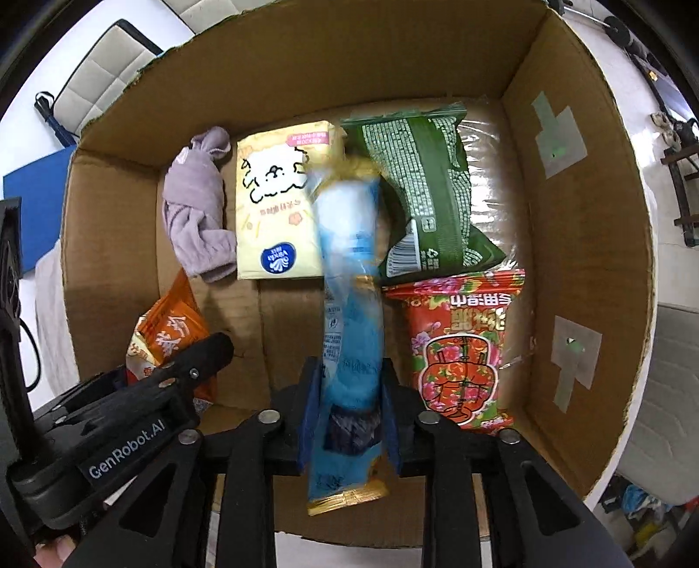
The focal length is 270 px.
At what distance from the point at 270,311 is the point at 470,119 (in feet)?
0.594

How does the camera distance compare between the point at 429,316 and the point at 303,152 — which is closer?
the point at 303,152

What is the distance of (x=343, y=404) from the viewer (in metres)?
0.104

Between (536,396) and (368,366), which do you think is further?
(536,396)

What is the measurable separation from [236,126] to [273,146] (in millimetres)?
71

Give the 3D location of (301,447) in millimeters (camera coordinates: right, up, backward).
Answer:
(-14, -45, -70)

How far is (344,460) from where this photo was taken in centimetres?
10.6

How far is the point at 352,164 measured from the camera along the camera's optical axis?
0.352 ft

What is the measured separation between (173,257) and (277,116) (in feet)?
0.434

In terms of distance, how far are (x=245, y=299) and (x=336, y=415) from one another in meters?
0.104

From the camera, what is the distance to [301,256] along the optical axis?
11.6 centimetres

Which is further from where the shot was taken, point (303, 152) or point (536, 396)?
point (536, 396)

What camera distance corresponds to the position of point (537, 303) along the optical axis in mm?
140

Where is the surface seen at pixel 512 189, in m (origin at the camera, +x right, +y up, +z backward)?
(0.101, 0.066, -0.134)

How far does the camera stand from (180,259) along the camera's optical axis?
12.7 cm

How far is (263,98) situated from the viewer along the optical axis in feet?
0.404

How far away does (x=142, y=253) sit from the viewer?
172 mm

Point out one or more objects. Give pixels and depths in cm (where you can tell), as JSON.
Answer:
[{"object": "orange bag", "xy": [166, 337]}, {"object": "box", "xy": [581, 245]}, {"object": "blue packet", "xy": [350, 315], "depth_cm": 10.3}]
